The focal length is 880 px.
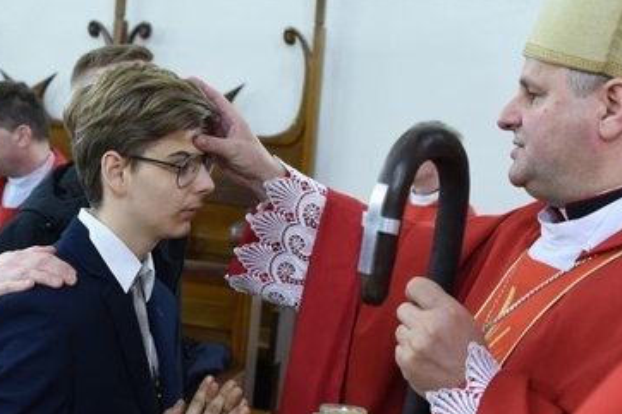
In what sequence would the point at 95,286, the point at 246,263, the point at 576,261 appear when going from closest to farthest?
the point at 95,286 → the point at 576,261 → the point at 246,263

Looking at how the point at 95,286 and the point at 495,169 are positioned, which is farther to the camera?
the point at 495,169

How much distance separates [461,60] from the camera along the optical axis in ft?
17.5

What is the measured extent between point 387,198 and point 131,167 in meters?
0.51

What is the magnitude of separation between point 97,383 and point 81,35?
4.87 metres

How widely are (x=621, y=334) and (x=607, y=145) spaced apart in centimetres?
37

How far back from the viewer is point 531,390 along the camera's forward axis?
1.41 metres

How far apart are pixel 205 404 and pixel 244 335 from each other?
9.58 feet

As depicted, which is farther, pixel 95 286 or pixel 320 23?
pixel 320 23

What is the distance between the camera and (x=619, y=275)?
147cm

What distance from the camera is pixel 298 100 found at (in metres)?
5.54

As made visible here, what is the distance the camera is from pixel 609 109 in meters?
1.59

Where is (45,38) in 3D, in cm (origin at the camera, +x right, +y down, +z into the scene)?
(-181, -116, 590)

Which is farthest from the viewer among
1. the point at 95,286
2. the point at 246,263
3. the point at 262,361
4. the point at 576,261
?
the point at 262,361

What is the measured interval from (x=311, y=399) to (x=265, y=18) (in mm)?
4078

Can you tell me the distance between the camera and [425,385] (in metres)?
1.39

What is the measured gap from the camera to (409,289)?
4.63ft

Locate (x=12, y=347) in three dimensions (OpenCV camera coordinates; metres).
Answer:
(-0.46, 0.22, 1.30)

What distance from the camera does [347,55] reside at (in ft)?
18.0

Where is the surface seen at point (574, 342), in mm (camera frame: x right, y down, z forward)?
(405, 213, 1436)

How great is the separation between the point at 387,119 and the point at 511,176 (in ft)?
12.5

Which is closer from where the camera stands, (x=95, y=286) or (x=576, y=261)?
(x=95, y=286)

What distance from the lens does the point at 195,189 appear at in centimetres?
155
